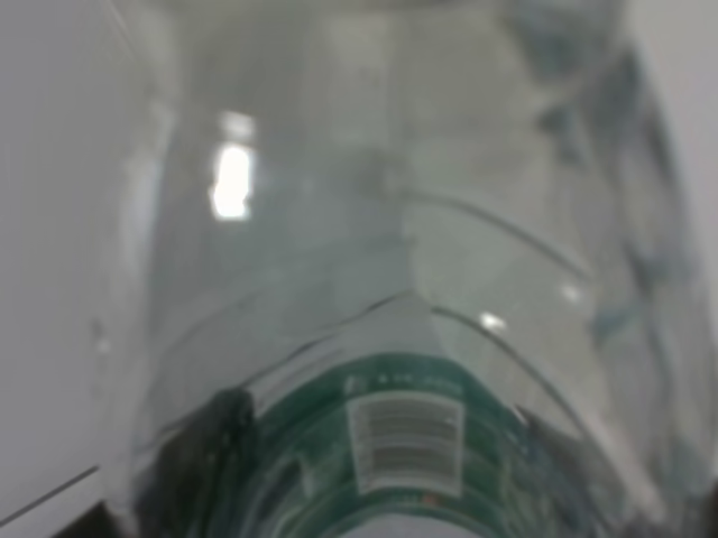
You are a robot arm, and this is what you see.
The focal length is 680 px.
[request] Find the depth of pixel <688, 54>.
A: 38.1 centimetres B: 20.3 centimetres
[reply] B
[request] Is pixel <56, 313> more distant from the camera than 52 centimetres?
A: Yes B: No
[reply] B
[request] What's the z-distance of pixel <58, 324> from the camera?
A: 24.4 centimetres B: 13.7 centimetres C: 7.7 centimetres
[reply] A
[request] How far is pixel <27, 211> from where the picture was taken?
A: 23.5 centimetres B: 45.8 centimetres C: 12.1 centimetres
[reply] A
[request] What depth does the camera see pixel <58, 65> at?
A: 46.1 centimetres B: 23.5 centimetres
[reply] B
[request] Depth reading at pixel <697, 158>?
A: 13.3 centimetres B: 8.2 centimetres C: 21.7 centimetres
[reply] C
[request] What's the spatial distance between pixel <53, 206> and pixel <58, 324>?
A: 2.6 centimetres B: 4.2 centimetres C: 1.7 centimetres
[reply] B
